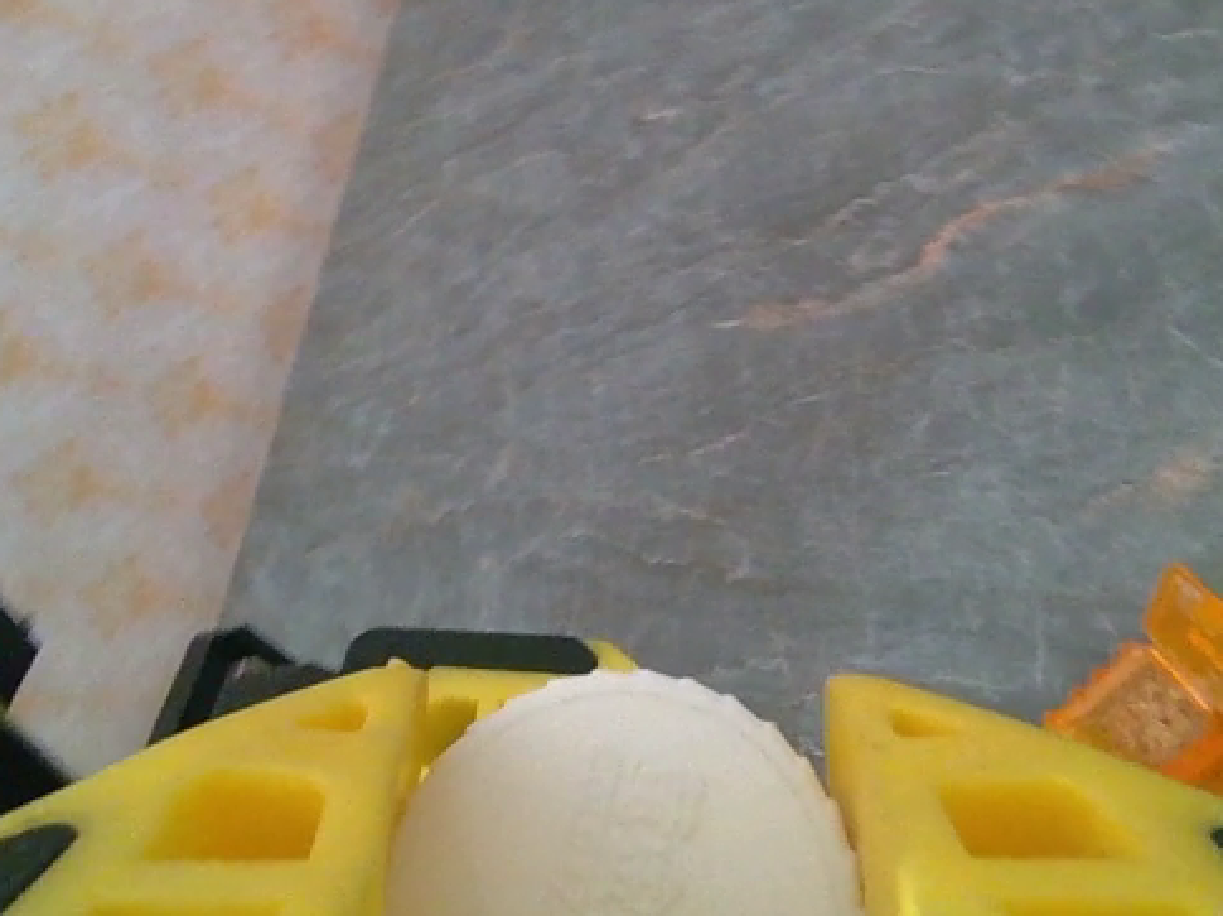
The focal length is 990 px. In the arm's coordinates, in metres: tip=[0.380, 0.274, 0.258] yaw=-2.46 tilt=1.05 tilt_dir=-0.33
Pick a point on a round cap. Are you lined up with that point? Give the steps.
Round cap: at (624, 836)
Spot straight below the gripper: (642, 718)
Error right in the image ~ 0.007 m
Error up in the image ~ -0.009 m
Image right, in the arm's axes = (cos(yaw), sin(yaw)) = (cos(-2.46), sin(-2.46)) = (-0.777, -0.630)
Image up, in the arm's axes = (-sin(yaw), cos(yaw)) = (0.630, -0.777)
Move = error right * image right + error up * image up = 0.007 * (-0.777, -0.630) + (-0.009) * (0.630, -0.777) = (-0.011, 0.003) m
Target = tip + move = (0.380, 0.274) + (-0.011, 0.003) = (0.369, 0.277) m
Length of the move = sqrt((-0.011)**2 + 0.003**2) = 0.011 m
Lined up (within 0.02 m)? 0.011 < 0.02, so yes
